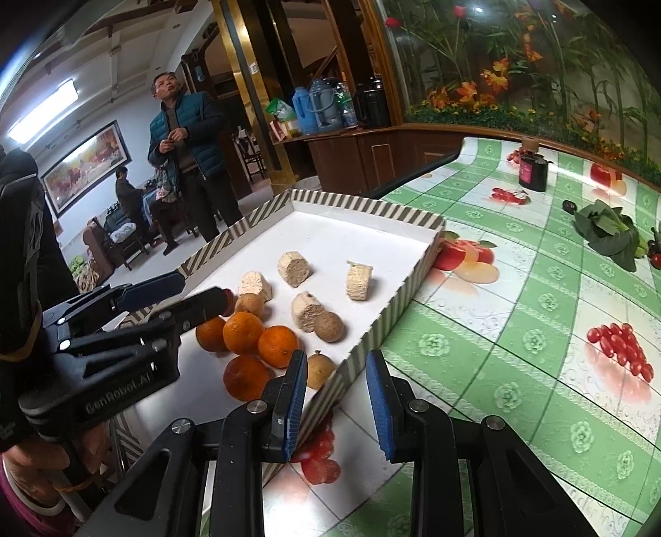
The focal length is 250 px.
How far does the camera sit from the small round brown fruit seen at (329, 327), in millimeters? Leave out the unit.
179

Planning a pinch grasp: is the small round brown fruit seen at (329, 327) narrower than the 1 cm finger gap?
no

